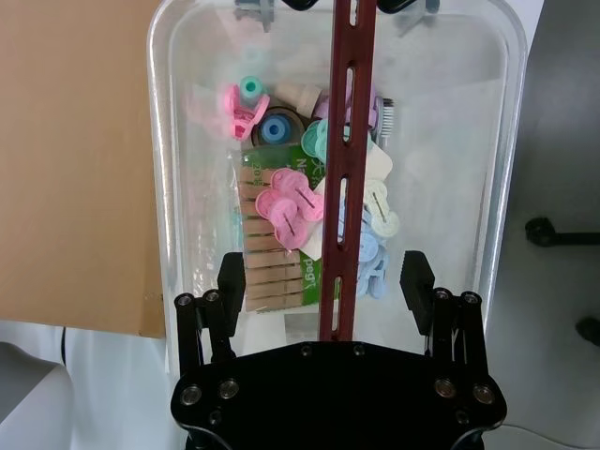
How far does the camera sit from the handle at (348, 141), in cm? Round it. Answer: 18 cm
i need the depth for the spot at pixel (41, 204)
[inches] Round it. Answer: 15 in
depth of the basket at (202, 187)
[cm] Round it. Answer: 33 cm
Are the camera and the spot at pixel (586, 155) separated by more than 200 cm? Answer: no
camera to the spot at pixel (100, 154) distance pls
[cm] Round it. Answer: 37 cm
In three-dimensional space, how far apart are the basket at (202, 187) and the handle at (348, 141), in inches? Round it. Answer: 7 in
